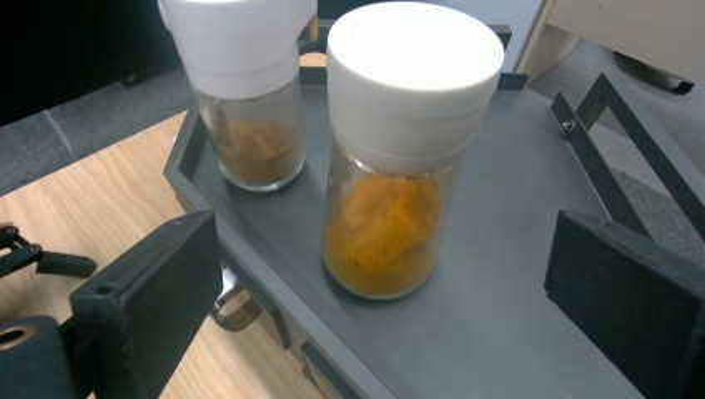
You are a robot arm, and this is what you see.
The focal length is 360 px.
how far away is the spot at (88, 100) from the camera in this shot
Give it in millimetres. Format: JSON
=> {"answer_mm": 1370}
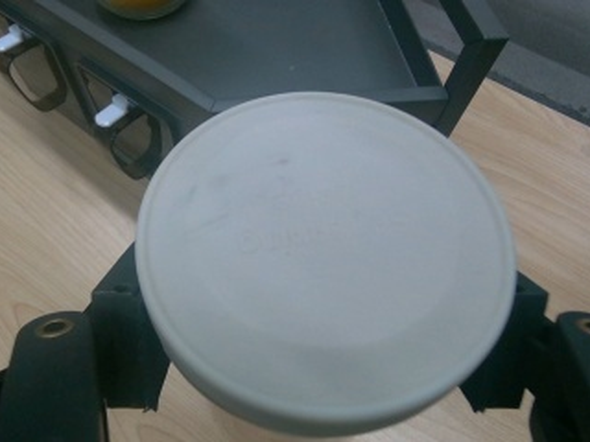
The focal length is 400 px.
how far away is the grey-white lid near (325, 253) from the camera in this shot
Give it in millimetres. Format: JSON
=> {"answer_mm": 74}
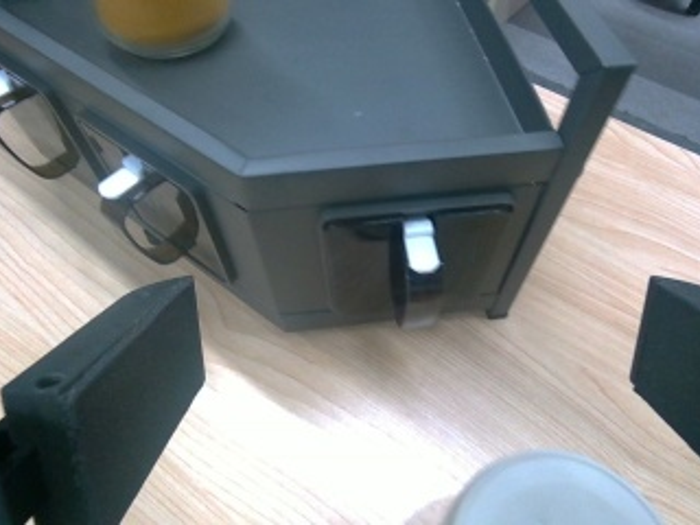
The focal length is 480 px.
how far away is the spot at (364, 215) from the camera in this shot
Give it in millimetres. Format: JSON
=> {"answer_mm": 181}
